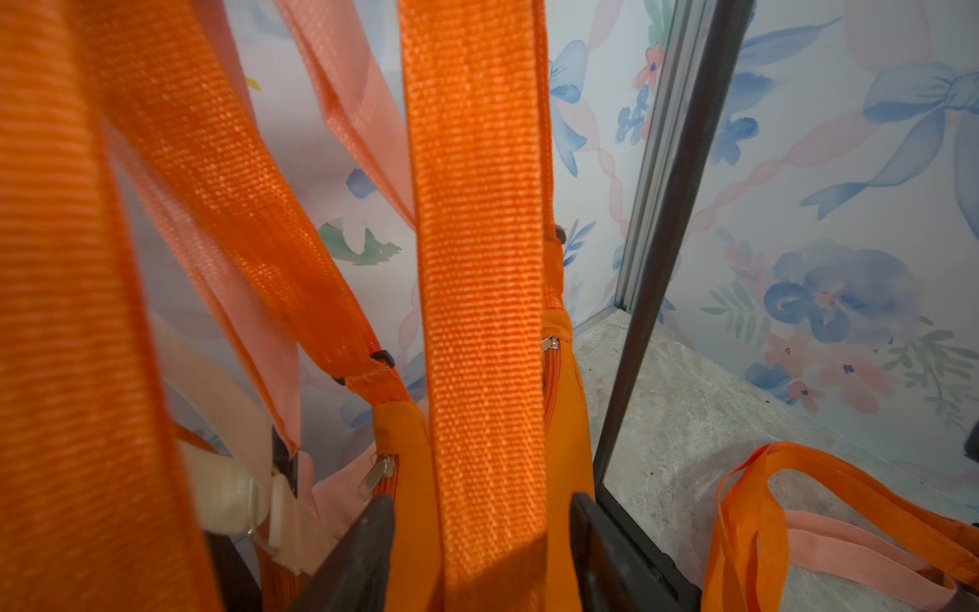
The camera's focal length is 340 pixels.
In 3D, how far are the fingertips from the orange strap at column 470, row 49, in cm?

10.0 cm

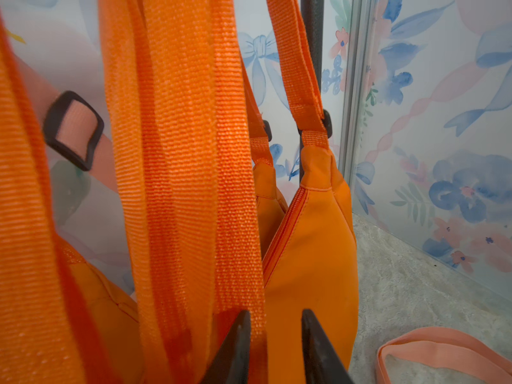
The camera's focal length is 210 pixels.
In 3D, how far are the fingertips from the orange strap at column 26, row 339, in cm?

8.2 cm

